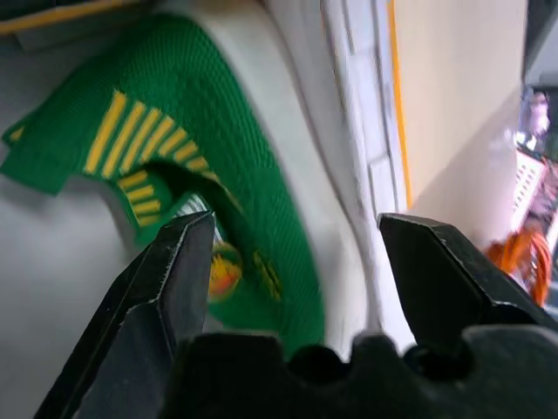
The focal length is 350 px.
Q: Guess how far the point @ [218, 166] is from the lens. Answer in a sentence.
A: Along the camera's viewing axis, the point @ [218, 166] is 10.4 centimetres out.
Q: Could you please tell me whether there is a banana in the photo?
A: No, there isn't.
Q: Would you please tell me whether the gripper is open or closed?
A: The gripper is open.
Q: what depth is the spot at [411, 319] at
Answer in a sentence.
A: The range from the camera to the spot at [411, 319] is 8.8 centimetres.
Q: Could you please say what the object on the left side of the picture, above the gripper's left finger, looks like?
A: It is a green knitted fabric item with yellow stripes, like a sock or a scarf.
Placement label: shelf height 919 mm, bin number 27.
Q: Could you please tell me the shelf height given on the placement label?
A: 919 mm
Q: What's the spatial distance between the spot at [143, 284] and the spot at [83, 168]? Answer in a sentence.
A: The straight-line distance between the spot at [143, 284] and the spot at [83, 168] is 4.5 centimetres.
